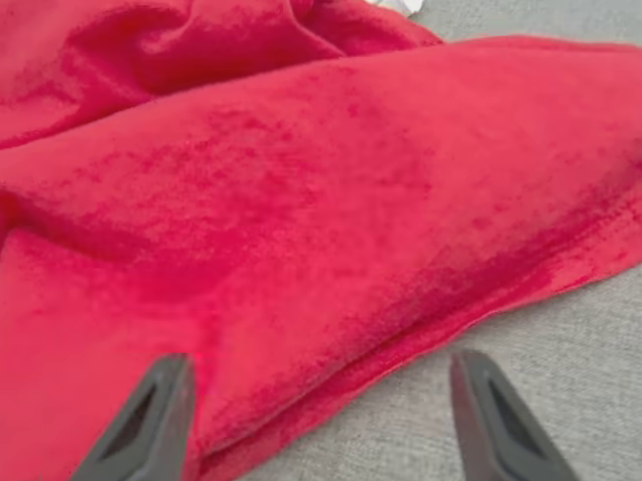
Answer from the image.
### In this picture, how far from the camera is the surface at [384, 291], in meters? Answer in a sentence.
The surface at [384, 291] appears at a camera distance of 0.165 m.

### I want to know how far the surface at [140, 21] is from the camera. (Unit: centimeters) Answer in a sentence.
From the viewpoint of this photo, the surface at [140, 21] is 21.6 cm away.

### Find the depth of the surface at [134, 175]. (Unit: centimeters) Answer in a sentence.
The depth of the surface at [134, 175] is 18.3 cm.

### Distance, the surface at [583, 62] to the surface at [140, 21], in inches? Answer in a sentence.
The actual distance between the surface at [583, 62] and the surface at [140, 21] is close to 5.5 in.

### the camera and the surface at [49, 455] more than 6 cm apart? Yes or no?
Yes

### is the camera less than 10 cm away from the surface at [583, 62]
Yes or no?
No

